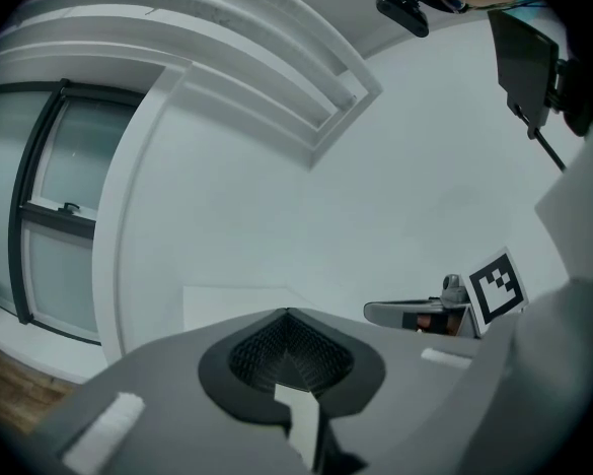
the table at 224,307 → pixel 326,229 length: 61 cm
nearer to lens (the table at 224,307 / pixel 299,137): the table at 224,307
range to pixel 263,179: 79 cm
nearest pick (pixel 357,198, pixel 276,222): pixel 357,198
